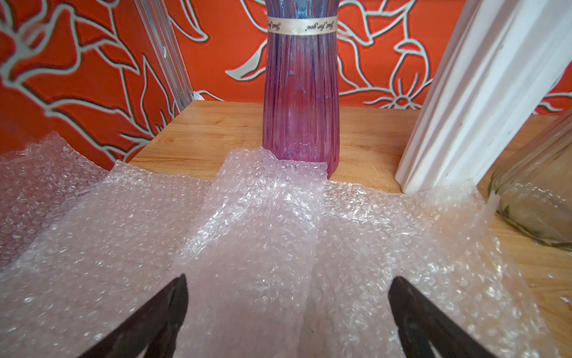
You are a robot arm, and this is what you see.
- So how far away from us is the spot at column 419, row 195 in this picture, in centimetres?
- About 22.3 cm.
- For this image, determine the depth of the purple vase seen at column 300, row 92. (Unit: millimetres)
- About 192 mm.
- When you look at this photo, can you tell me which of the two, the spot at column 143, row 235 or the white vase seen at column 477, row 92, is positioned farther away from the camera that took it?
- The spot at column 143, row 235.
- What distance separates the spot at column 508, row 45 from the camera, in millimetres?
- About 139 mm.
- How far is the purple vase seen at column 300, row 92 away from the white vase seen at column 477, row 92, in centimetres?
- About 14.4 cm.
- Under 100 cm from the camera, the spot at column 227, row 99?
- Yes.
